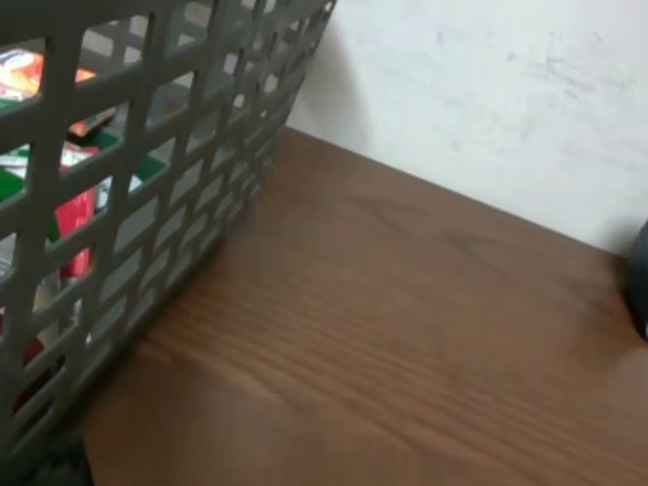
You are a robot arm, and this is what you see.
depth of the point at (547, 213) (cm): 60.7
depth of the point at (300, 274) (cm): 41.8
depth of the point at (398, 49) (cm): 56.5
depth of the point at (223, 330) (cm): 35.2
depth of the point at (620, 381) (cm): 42.5
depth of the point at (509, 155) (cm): 58.8
